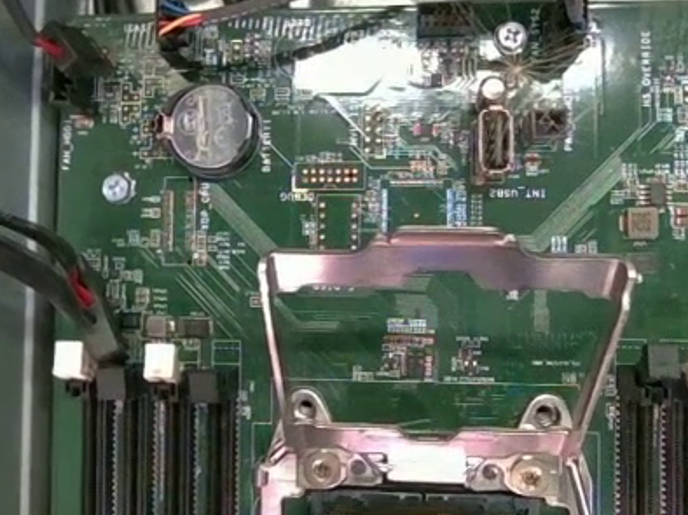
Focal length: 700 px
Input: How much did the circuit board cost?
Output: Can't tell from the photo
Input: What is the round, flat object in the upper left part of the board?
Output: A coin cell battery
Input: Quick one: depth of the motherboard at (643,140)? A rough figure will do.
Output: 16 cm.
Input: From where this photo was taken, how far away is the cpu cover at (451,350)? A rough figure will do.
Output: 16 cm.
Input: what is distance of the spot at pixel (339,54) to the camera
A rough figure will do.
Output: 17 cm.
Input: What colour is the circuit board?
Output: Green
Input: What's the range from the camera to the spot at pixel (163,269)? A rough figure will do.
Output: 17 cm.
